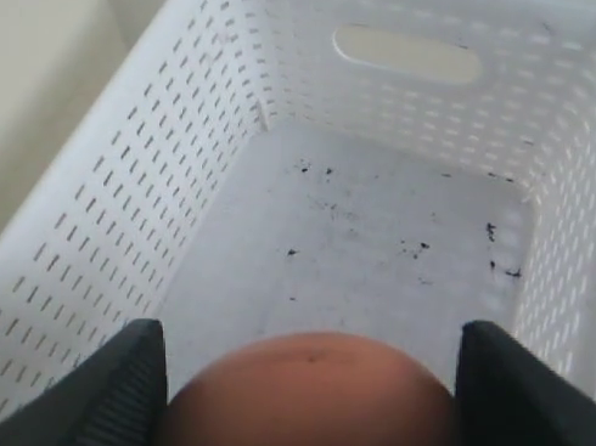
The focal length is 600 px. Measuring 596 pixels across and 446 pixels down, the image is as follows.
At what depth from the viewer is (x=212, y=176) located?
246 mm

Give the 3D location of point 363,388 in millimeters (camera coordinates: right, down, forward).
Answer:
(11, 27, 100)

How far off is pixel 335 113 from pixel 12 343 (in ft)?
0.484

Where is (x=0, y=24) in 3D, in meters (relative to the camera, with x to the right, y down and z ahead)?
(-0.090, -0.060, 0.183)

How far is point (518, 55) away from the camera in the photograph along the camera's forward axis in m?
0.190

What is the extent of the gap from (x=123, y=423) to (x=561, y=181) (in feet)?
0.562

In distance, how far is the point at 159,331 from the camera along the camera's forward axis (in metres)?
0.114

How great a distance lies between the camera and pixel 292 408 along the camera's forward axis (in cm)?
9.6

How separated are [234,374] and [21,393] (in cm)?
10.1

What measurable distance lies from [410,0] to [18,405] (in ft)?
0.556

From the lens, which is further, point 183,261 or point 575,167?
point 183,261

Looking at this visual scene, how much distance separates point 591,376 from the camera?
12.7 centimetres

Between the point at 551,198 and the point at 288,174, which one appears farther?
the point at 288,174

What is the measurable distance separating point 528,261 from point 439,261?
3.2 centimetres

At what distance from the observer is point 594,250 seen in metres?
0.149

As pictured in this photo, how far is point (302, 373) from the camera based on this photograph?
0.102m

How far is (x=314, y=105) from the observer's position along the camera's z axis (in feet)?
0.823

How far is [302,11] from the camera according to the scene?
211mm

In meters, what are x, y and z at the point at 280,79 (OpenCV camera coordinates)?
(-0.007, -0.059, 0.245)

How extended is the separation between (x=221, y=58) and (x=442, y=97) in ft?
0.272
